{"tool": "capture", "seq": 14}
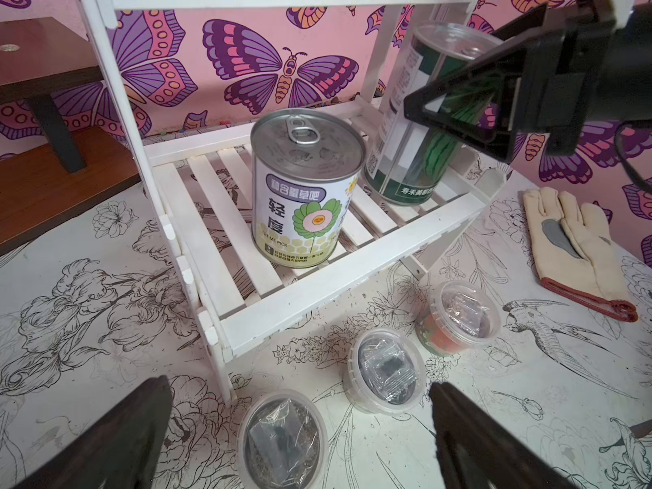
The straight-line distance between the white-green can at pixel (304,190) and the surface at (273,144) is 3.8 cm.
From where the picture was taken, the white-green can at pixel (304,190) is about 15.6 cm away.
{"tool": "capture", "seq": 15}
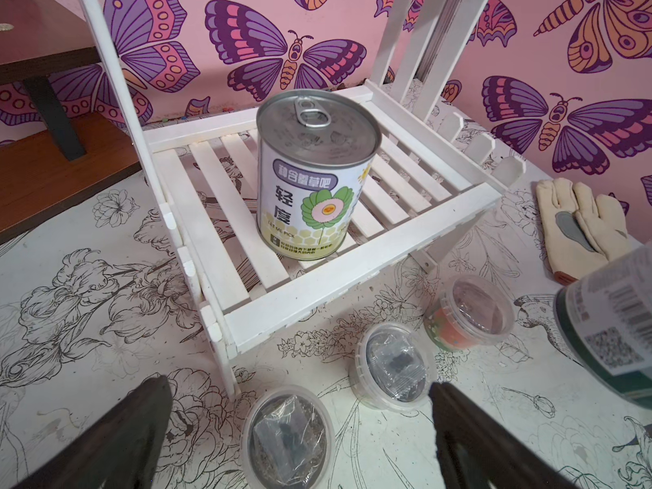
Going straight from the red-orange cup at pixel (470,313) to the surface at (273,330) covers 21.9 cm.
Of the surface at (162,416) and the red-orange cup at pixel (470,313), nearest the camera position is the surface at (162,416).
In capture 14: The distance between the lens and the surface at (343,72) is 64.3 cm.
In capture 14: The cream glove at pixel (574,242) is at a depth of 49.7 cm.
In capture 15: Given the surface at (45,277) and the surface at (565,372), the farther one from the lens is the surface at (565,372).
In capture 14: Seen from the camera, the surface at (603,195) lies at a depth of 57.8 cm.
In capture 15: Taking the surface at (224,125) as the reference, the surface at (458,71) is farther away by 43.9 cm.
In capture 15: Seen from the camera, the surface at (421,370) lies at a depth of 25.1 cm.
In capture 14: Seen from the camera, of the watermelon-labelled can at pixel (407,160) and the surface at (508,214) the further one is the surface at (508,214).
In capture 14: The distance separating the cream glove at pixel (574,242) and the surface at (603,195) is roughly 16.8 cm.
